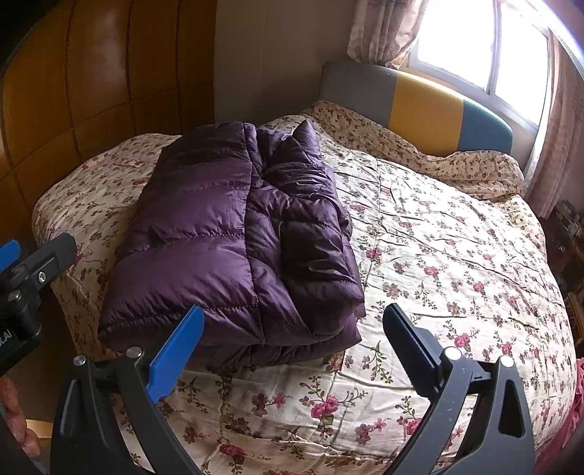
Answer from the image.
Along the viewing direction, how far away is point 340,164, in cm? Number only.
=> 51.4
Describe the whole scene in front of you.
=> You are in a bedroom, facing a bed covered with a pale, flower-patterned spread, with a dark purple quilted item lying on it. Behind the bed are a blue and yellow headboard and a bright window with curtains, and brown panels stand to the left. Your black gripper fingers with blue parts reach in from the bottom of the view.
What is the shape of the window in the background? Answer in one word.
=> Rectangular
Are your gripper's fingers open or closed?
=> Your gripper's fingers are open, with a gap between them.
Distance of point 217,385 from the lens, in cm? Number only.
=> 15.8
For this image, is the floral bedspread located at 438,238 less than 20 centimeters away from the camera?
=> no
